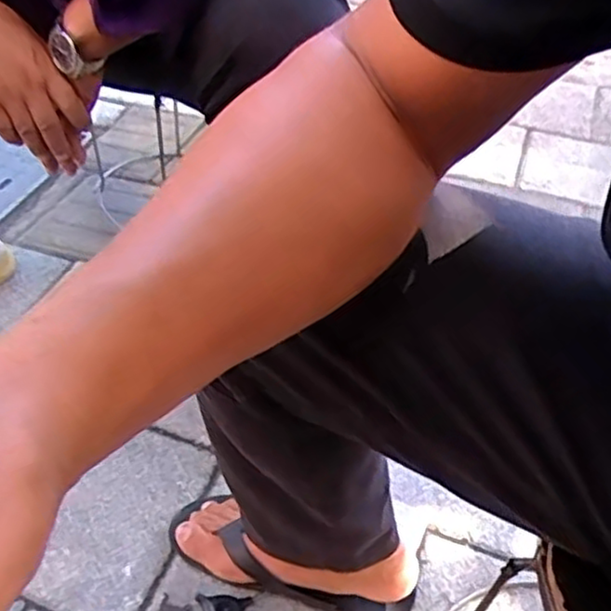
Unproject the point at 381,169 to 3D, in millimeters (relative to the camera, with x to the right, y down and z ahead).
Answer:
(32, -58, 305)

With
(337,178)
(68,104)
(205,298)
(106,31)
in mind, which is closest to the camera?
(205,298)

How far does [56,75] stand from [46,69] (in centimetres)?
1.1

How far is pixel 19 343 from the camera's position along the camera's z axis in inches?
7.90

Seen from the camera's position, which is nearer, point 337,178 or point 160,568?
point 337,178

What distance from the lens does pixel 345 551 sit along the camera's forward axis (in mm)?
608

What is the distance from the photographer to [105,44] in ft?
2.160

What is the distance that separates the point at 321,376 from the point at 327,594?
40.0cm

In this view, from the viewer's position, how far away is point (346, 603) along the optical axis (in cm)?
68.7

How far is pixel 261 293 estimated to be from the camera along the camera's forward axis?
0.900 feet

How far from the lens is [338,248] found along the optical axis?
0.983 feet

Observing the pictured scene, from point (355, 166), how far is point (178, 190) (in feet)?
0.244

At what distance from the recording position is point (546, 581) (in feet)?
1.554

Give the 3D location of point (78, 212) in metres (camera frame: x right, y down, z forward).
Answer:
(-0.397, -0.162, 1.199)

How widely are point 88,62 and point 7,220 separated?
59.8cm

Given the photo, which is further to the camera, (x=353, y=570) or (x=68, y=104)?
(x=68, y=104)

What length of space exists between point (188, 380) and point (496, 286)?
0.628 ft

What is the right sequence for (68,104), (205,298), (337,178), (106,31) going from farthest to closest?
(68,104) → (106,31) → (337,178) → (205,298)

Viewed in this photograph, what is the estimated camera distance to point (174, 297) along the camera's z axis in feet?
0.795

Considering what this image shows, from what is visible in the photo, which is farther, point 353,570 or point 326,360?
point 353,570

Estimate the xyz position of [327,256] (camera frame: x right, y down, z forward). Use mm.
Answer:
(9, -20, 296)

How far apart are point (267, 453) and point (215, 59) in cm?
35.8

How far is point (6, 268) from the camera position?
1039mm
